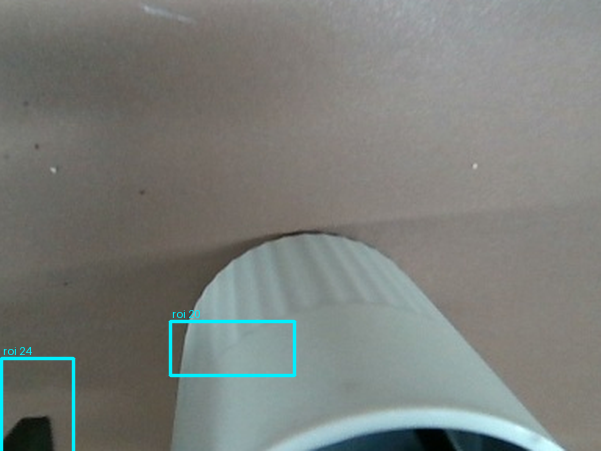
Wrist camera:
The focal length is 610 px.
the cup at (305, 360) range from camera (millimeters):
119
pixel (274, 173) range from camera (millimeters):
179
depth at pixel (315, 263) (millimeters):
164
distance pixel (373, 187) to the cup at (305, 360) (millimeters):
76
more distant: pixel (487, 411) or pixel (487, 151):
pixel (487, 151)
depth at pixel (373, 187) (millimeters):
182
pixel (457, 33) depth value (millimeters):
167
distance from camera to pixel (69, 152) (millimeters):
173
